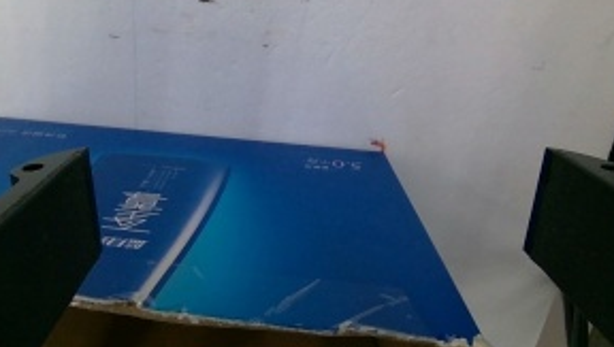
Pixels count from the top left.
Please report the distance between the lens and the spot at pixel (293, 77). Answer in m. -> Approximately 0.273 m.
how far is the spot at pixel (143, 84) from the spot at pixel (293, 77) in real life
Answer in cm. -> Approximately 8.9 cm.
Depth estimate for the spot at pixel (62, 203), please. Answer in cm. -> Roughly 8.3 cm from the viewpoint.
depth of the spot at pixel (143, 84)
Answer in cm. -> I'd say 26.8 cm.
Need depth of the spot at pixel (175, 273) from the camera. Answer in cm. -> The spot at pixel (175, 273) sits about 15.2 cm away.
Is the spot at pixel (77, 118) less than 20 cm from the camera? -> no
